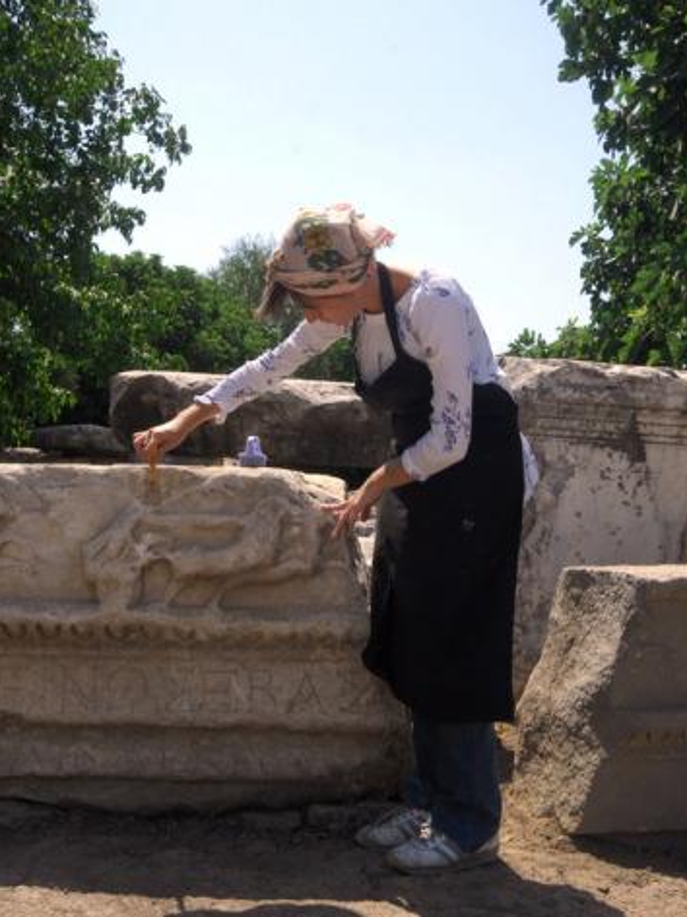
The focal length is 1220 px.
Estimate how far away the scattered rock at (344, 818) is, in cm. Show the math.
Endpoints: (304, 811), (395, 807)
Physical size ~ 24.0 cm
Apparent size = sqrt((395 - 304)**2 + (811 - 807)**2) = 91 px
Distance = focal length * physical size / apparent size = 1220 * 24.0 / 91 = 321.8 cm
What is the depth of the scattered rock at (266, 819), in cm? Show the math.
Endpoints: (238, 820), (303, 820)
Physical size ~ 17.2 cm
Apparent size = 303 - 238 = 65 px
Distance = focal length * physical size / apparent size = 1220 * 17.2 / 65 = 322.8 cm
